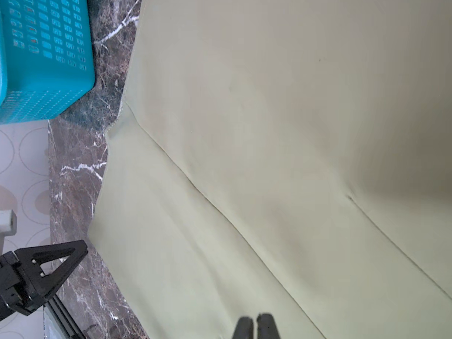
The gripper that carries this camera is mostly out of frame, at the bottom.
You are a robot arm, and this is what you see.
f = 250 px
Q: The gripper should point straight at the teal perforated basket near x=24, y=44. How far must it move in each in-plane direction (cm)?
A: left: 25.7 centimeters and up: 9.7 centimeters
Q: In the approach direction, what's the distance between the fingertips and the teal perforated basket near x=24, y=44 (cm)?
A: 25.7 centimeters
